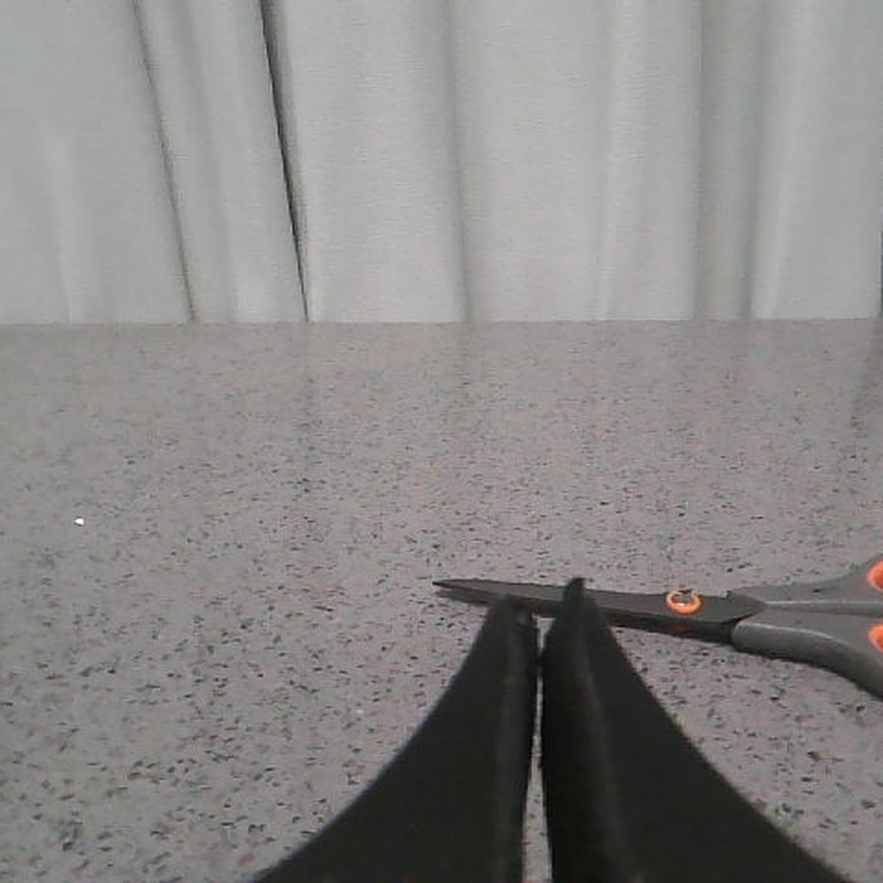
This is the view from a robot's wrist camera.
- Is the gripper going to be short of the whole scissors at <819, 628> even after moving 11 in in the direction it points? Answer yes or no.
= No
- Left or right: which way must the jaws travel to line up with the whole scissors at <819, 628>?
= right
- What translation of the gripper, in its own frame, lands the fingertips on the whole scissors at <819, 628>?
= 3.3 in to the right / 3.4 in down / 5.3 in forward
